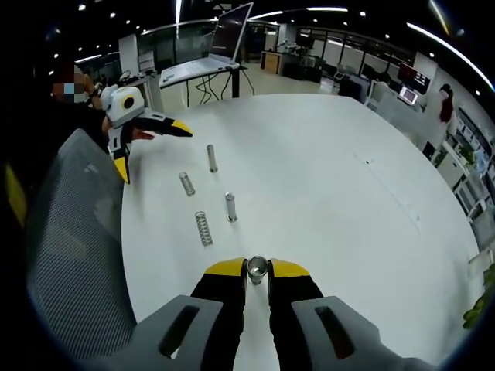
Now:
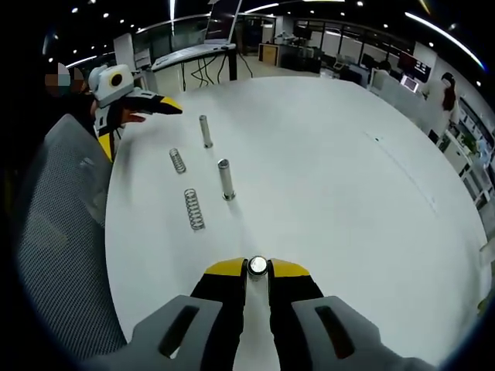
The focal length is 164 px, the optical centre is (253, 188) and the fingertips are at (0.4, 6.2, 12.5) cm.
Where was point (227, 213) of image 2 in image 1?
[231, 232]
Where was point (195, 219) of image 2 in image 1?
[205, 237]
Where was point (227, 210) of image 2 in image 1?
[231, 230]
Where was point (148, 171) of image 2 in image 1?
[160, 190]
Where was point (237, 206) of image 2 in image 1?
[239, 227]
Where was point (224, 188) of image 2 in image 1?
[229, 212]
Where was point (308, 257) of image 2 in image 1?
[307, 264]
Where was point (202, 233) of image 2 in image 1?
[211, 249]
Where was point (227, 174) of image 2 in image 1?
[232, 204]
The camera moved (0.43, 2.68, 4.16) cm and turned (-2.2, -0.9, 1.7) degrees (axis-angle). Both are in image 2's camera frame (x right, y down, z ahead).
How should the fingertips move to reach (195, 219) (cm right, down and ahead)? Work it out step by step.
In image 1: (205, 237)
Lens distortion: too large to triangulate
Depth by eye ≈ 18.6 cm
Right of the camera ≈ -6.9 cm
Down from the camera ≈ 3.7 cm
Offset = (right, down, depth) - fingertips = (-6.9, 3.7, 18.6) - (0.4, 6.2, 12.5) = (-7.3, -2.5, 6.1) cm
Between the fingers? no
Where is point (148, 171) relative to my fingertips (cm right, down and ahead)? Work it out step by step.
In image 1: (160, 190)
Lens distortion: too large to triangulate
Depth by eye ≈ 23.6 cm
Right of the camera ≈ -17.8 cm
Down from the camera ≈ -3.0 cm
Offset = (right, down, depth) - fingertips = (-17.8, -3.0, 23.6) - (0.4, 6.2, 12.5) = (-18.2, -9.2, 11.1) cm
Between the fingers? no
